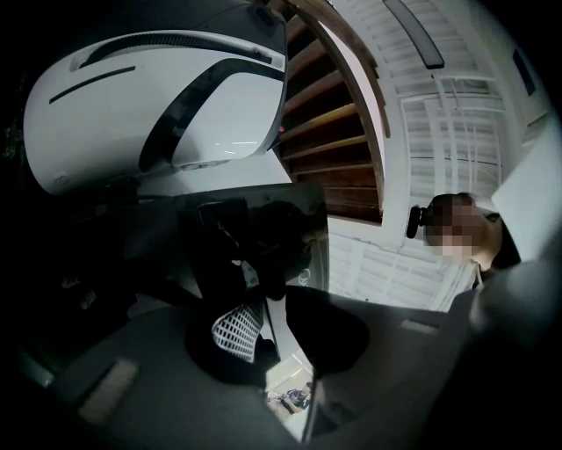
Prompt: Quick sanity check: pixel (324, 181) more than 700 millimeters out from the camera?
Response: Yes

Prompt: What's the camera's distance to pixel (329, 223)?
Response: Approx. 203.6 centimeters

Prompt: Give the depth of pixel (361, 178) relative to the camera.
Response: Approx. 131.1 centimeters

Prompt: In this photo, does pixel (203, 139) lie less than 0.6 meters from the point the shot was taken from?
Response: Yes

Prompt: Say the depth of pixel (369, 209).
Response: Approx. 155.8 centimeters

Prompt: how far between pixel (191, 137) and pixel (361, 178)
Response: Approx. 158.3 centimeters

